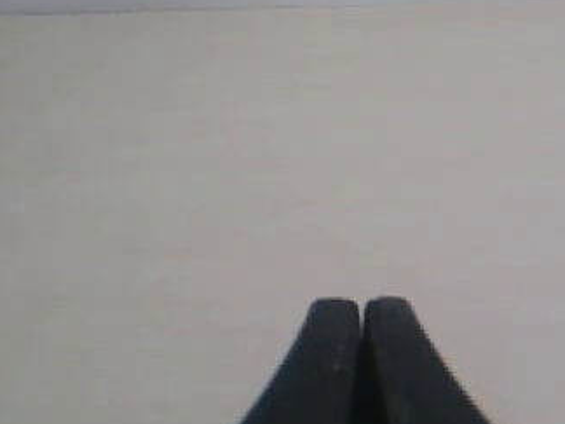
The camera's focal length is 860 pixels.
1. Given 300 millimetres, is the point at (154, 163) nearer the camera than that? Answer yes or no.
no
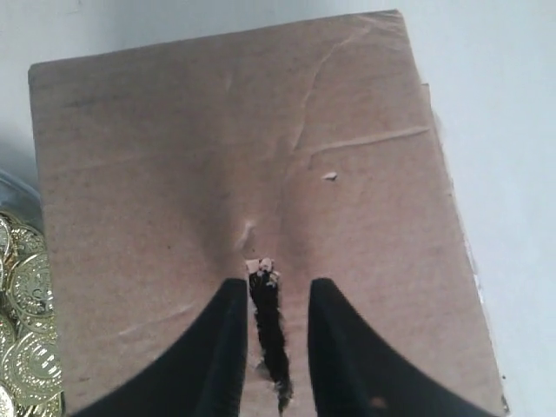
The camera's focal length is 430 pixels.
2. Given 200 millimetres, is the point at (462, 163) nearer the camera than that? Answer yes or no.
no
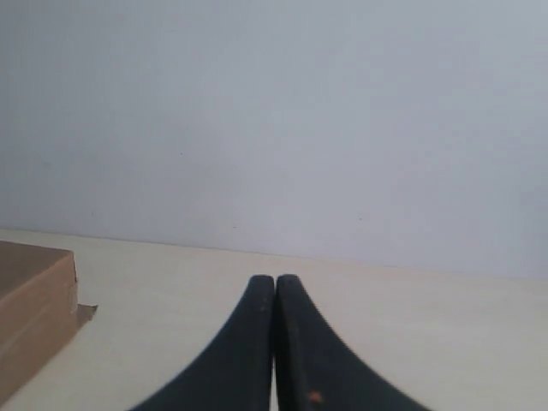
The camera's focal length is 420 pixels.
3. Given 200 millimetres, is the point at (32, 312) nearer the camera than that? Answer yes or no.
no
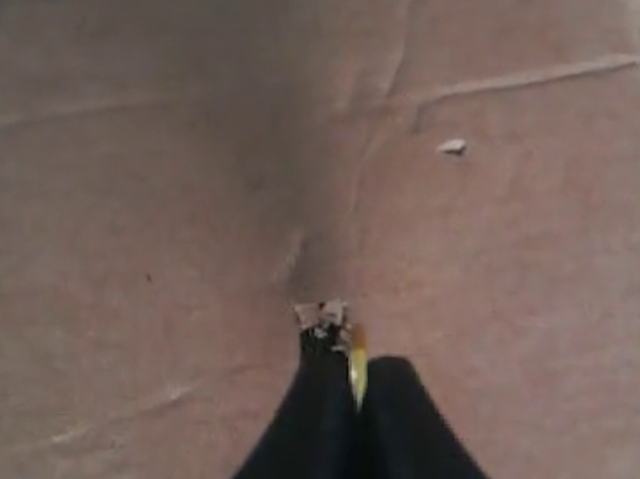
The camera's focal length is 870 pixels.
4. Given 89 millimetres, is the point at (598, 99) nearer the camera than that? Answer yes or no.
no
